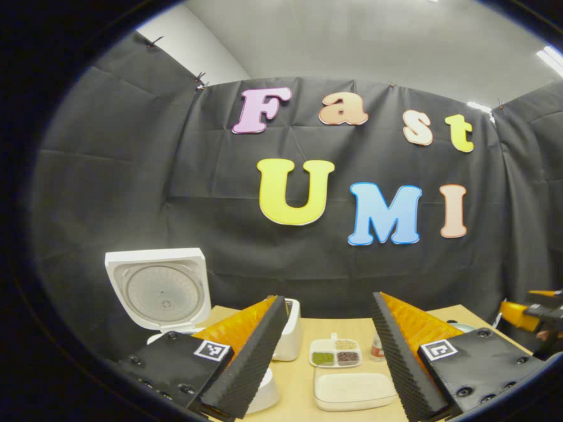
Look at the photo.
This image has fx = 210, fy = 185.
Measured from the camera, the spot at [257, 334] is 9.6cm away.
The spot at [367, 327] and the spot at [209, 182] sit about 101.5cm from each other.
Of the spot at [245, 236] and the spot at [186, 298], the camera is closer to the spot at [186, 298].
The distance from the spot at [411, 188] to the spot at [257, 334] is 92.6cm.
